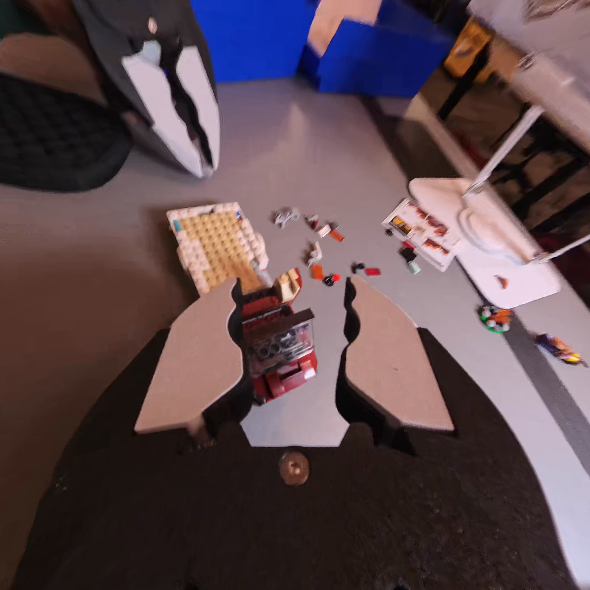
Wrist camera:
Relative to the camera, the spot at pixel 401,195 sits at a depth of 36.4 centimeters.
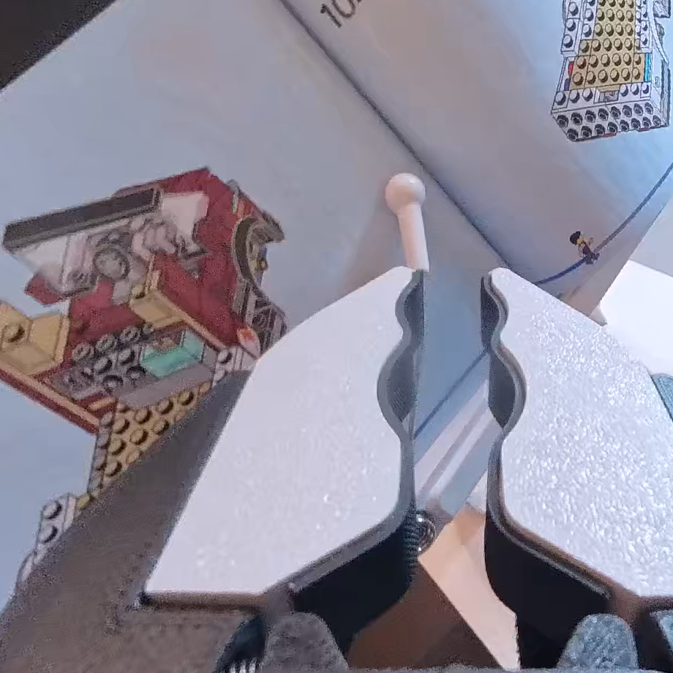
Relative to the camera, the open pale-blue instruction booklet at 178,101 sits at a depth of 13.8 centimeters.
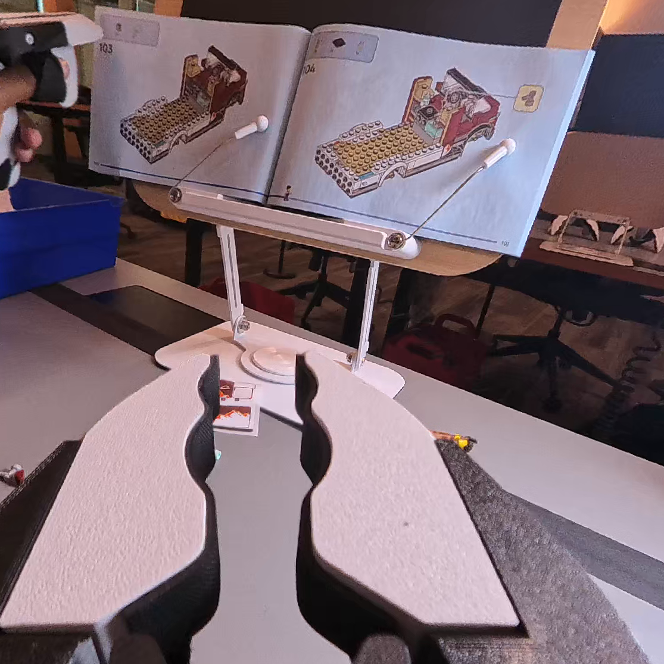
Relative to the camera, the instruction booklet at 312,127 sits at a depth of 37.5 centimeters.
